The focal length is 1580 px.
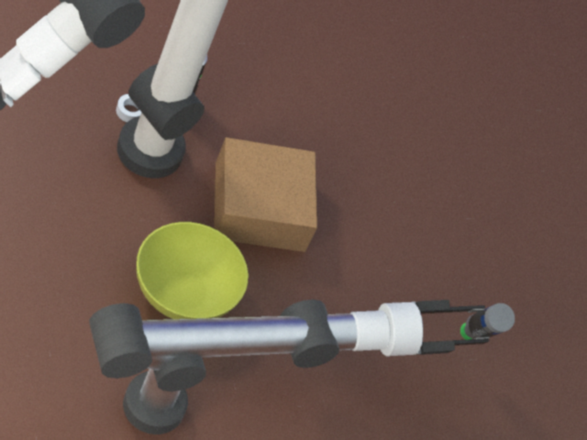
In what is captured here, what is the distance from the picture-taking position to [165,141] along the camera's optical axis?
8.867 ft

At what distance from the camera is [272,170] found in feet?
8.956

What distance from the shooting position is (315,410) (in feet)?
8.433

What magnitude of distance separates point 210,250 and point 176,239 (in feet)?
0.197

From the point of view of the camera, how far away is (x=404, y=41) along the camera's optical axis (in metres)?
3.102

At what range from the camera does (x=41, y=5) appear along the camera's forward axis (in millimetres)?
2903

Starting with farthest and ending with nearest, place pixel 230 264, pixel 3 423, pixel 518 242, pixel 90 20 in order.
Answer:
1. pixel 518 242
2. pixel 230 264
3. pixel 3 423
4. pixel 90 20

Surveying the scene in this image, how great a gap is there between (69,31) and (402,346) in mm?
727

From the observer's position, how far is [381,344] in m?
2.507

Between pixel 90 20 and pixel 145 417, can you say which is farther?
pixel 145 417

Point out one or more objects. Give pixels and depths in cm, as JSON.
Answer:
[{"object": "bowl", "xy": [191, 271], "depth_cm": 265.3}]

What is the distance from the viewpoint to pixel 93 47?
288.0cm

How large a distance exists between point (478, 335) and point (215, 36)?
0.803m

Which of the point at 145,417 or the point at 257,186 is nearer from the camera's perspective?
the point at 145,417

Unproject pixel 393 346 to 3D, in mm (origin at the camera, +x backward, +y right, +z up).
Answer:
(-2501, 157, -199)

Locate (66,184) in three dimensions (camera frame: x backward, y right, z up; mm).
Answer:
(-2691, -385, 60)

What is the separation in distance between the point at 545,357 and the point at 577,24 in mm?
835

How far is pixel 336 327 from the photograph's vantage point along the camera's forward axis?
2.480 metres
